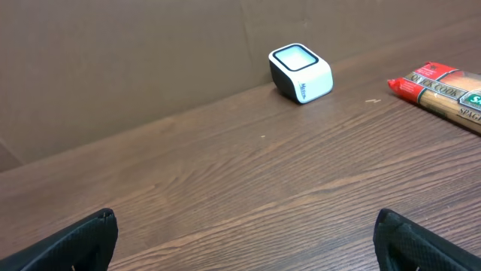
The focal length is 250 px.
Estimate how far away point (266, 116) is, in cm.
49.1
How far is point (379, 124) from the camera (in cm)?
38.3
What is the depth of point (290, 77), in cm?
47.5
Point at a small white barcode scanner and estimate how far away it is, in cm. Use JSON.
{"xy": [301, 72], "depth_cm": 47.5}
